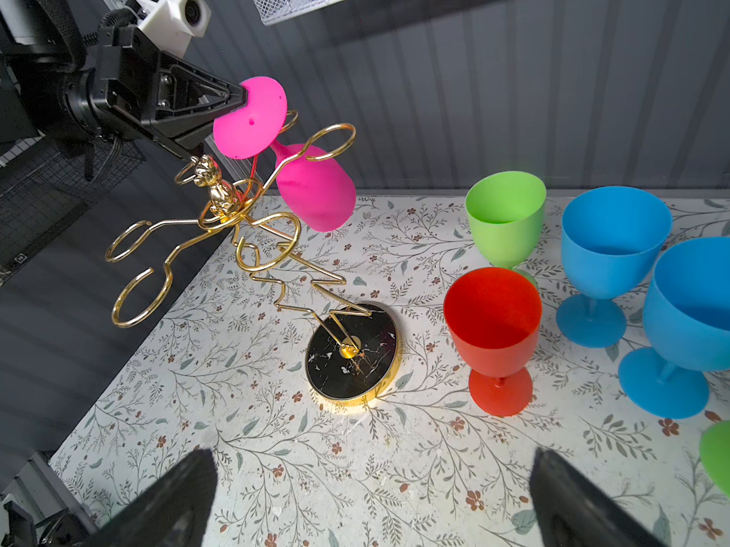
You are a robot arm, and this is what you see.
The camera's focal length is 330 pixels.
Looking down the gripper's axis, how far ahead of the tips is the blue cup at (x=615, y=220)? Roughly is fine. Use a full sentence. The blue cup at (x=615, y=220) lies ahead of the gripper tips, along the gripper axis, by 26 cm.
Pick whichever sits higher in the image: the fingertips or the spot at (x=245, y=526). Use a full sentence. In the image, the fingertips appear higher than the spot at (x=245, y=526).
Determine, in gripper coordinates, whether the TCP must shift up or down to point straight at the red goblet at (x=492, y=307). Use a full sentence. In the tool frame, pointing straight at the red goblet at (x=492, y=307) requires the gripper to move down.
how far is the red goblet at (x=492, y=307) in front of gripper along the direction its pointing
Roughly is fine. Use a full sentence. In the pointing direction, the distance still to close between the jaws and the red goblet is 23 cm.
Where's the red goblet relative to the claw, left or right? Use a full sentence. Horizontally, the red goblet is offset from the gripper to the right.
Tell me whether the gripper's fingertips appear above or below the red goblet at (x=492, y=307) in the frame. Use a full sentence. The gripper's fingertips appear below the red goblet at (x=492, y=307) in the frame.
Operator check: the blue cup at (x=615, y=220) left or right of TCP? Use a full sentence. Relative to the end effector, the blue cup at (x=615, y=220) falls on the right.
